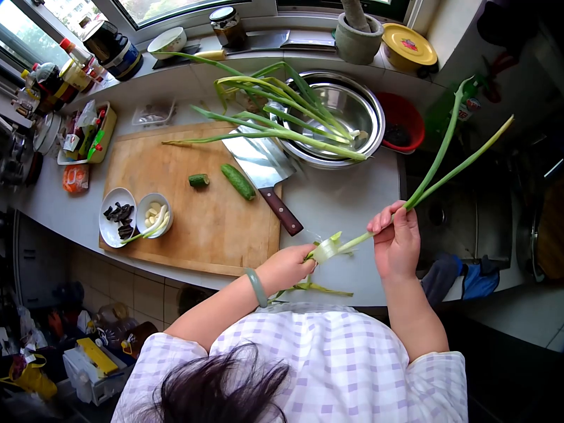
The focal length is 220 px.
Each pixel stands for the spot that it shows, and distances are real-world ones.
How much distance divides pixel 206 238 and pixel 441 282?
0.62m

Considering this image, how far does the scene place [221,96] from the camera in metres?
0.48

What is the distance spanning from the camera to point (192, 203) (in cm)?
51.4

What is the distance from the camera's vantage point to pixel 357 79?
0.46m

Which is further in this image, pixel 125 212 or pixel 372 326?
pixel 125 212

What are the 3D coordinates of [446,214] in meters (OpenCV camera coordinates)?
(0.666, 0.021, 0.688)

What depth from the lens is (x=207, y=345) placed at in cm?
27.6

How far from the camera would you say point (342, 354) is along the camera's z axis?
0.22 metres

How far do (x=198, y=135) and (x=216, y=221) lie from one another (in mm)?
241

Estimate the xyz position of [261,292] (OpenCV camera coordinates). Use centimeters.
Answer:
(-3.2, 12.9, 32.9)

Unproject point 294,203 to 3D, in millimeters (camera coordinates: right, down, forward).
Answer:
(31, -18, 518)

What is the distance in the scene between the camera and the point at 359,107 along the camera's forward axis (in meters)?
0.46

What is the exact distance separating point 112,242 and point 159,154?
0.30 m

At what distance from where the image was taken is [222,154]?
1.696 feet

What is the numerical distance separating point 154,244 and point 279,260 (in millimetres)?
366

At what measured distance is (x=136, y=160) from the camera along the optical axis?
1.790ft

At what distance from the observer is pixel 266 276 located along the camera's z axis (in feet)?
1.10

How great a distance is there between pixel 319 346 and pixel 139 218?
50.2 centimetres

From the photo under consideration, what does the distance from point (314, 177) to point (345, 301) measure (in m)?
0.32
